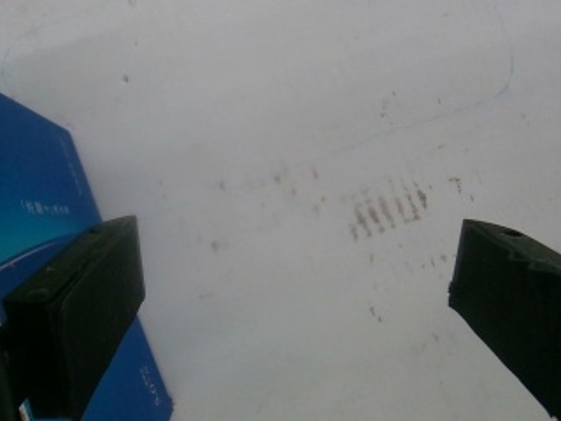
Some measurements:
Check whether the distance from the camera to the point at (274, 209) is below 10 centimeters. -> nope
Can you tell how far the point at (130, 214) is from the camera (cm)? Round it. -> ~31 centimeters
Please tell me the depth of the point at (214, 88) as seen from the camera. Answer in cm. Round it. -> ~31 centimeters
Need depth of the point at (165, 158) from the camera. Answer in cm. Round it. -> ~31 centimeters
